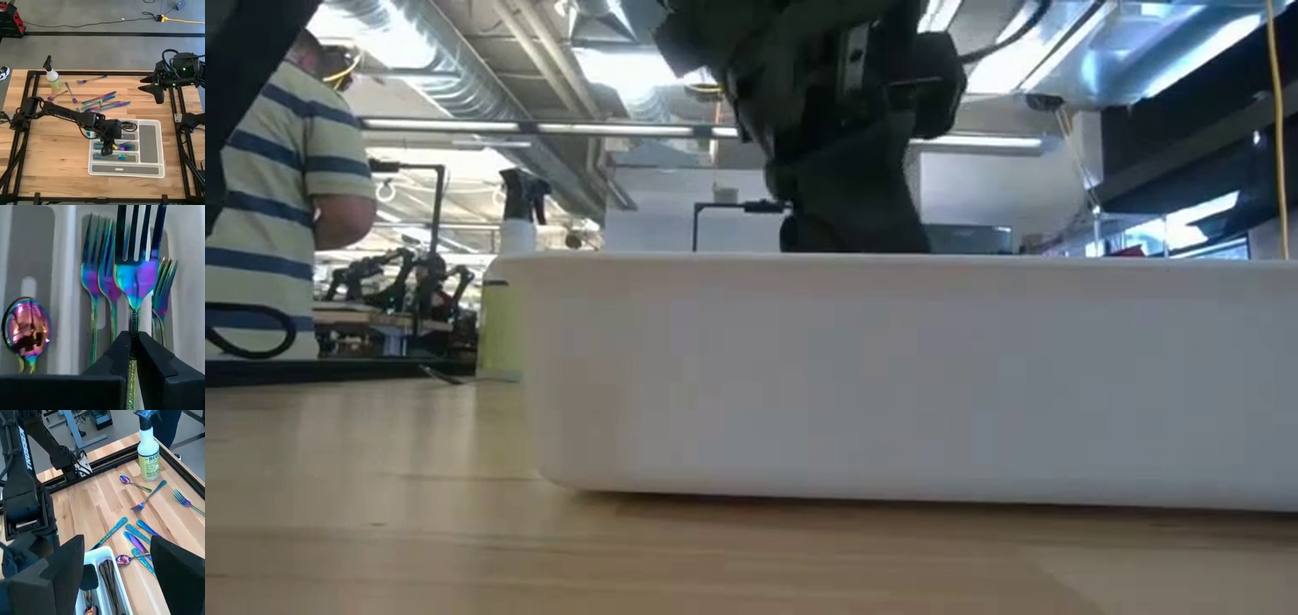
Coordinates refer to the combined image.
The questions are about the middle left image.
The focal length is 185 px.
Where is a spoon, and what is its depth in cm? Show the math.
Position in the image: (25, 328)
Edge pixels: (12, 302), (39, 354)
Span in pixels = √((39 - 12)² + (354 - 302)²) = 59 px
Real span ≈ 4.3 cm
Depth = focal length × real span / span in pixels = 185 × 4.3 / 59 = 13.5 cm
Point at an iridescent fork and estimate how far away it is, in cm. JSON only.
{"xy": [136, 267], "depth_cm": 10.6}
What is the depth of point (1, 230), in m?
0.15
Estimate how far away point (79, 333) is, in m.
0.16
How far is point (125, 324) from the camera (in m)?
0.17
